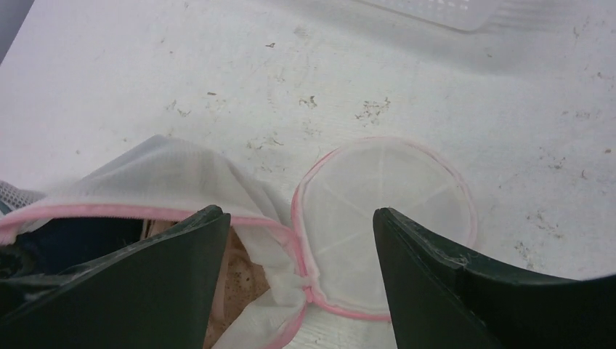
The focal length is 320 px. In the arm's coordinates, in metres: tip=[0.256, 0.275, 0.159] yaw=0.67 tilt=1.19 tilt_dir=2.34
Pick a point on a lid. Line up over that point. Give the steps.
Lid: pixel (381, 172)
Spot straight below the gripper: (343, 242)
Error right in the picture ~ 0.040 m
Error up in the picture ~ 0.064 m
Picture right, in the arm's axes = (cos(yaw), sin(yaw)) = (cos(0.67), sin(0.67)) = (0.784, 0.621)
Picture up, in the arm's axes = (-sin(yaw), cos(yaw)) = (-0.621, 0.784)
Move = error right * picture right + error up * picture up = 0.040 * (0.784, 0.621) + 0.064 * (-0.621, 0.784) = (-0.008, 0.075) m
Target = tip + move = (0.256, 0.275) + (-0.008, 0.075) = (0.248, 0.350) m
Distance to move = sqrt((-0.008)**2 + 0.075**2) = 0.075 m
Lined up before moving (within 0.02 m)? 0.075 >= 0.02, so no
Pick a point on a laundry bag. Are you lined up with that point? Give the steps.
Laundry bag: pixel (311, 259)
Spot straight below the gripper: (343, 242)
Error right in the picture ~ -0.029 m
Error up in the picture ~ -0.015 m
Picture right, in the arm's axes = (cos(yaw), sin(yaw)) = (cos(0.67), sin(0.67)) = (0.784, 0.621)
Picture up, in the arm's axes = (-sin(yaw), cos(yaw)) = (-0.621, 0.784)
Move = error right * picture right + error up * picture up = -0.029 * (0.784, 0.621) + (-0.015) * (-0.621, 0.784) = (-0.013, -0.030) m
Target = tip + move = (0.256, 0.275) + (-0.013, -0.030) = (0.243, 0.245) m
Distance to move = sqrt((-0.013)**2 + (-0.030)**2) = 0.033 m
Lined up (within 0.02 m)? 0.033 >= 0.02, so no
